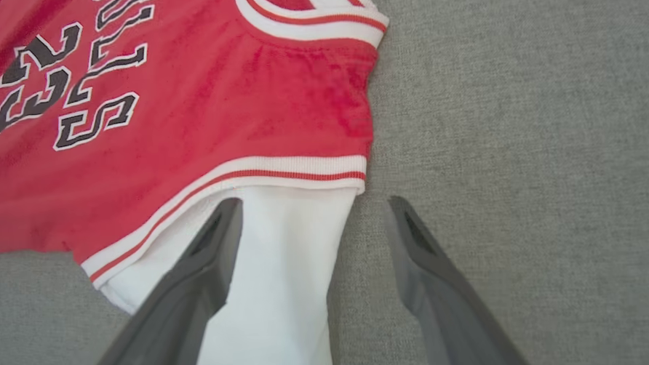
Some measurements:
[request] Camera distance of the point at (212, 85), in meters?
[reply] 0.189 meters
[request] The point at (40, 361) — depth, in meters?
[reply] 0.209 meters
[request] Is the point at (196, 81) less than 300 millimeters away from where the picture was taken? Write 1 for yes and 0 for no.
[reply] 1
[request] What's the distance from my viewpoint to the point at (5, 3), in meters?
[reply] 0.320 meters
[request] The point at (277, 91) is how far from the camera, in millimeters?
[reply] 172 millimeters
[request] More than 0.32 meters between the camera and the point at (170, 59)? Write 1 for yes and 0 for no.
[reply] 0
